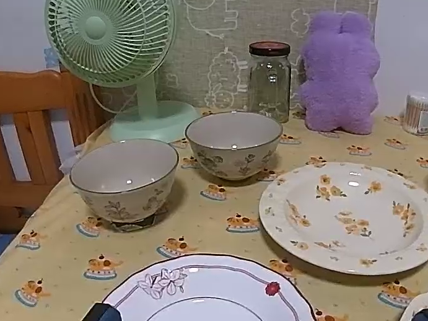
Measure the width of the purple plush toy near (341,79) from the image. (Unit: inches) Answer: About 5.3in.
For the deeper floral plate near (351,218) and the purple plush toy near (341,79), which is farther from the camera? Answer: The purple plush toy.
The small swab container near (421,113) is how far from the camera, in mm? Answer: About 648mm.
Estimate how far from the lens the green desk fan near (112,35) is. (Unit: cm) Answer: About 46.4cm.
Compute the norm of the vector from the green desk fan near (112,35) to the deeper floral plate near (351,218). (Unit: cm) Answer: About 40.2cm.
